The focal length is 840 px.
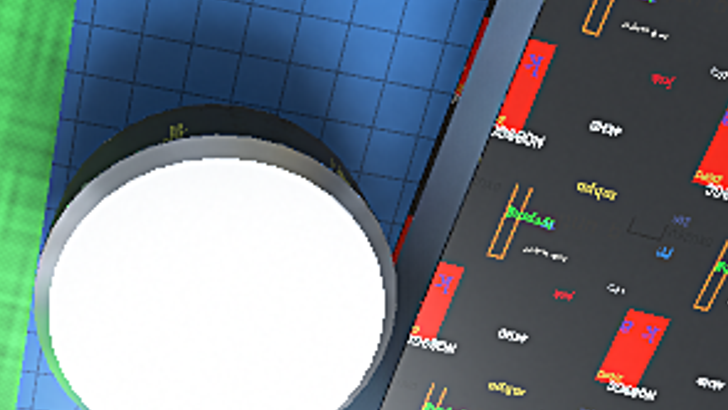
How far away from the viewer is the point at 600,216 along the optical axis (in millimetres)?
208

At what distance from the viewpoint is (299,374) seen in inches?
7.95

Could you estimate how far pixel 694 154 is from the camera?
0.680ft

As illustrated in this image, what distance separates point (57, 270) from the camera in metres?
0.180

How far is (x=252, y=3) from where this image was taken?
0.202 metres

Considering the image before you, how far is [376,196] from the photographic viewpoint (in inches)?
8.96

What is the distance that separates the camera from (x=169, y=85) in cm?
20.5

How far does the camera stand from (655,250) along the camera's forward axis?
0.215 metres
